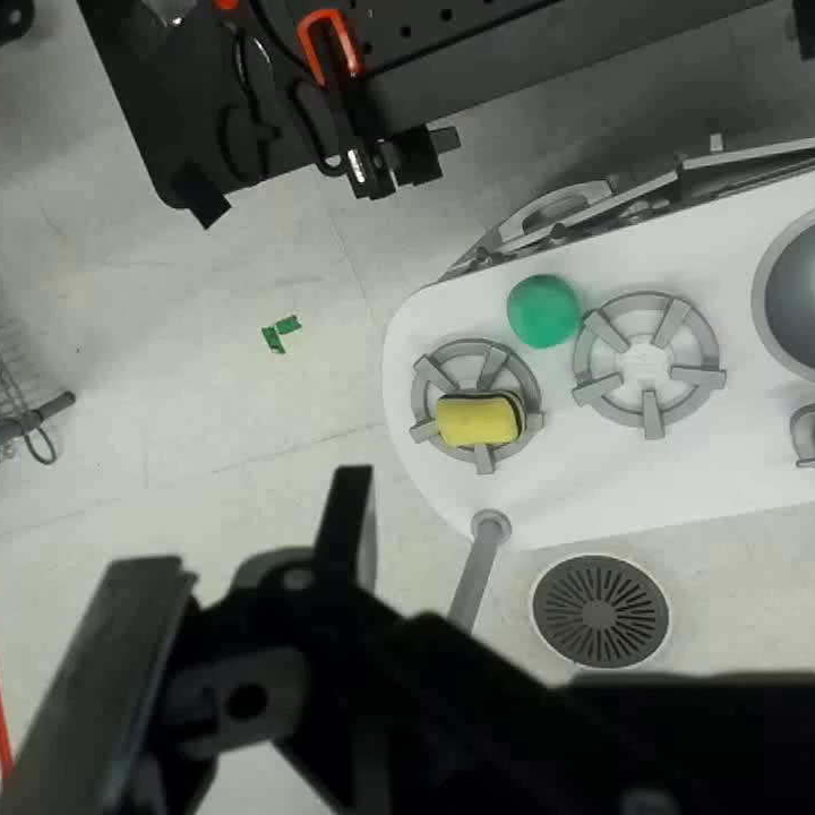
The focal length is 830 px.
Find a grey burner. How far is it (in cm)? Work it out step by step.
Position in the image: (700, 375)
Endpoints: (588, 405), (701, 314)
Span in the image = sqrt((701 - 588)^2 + (405 - 314)^2) = 145 px
Real span: about 13.5 cm
Depth = focal length * real span / span in the image = 830 * 13.5 / 145 = 77.3 cm
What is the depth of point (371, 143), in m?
0.555
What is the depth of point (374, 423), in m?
1.453
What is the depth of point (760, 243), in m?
0.726
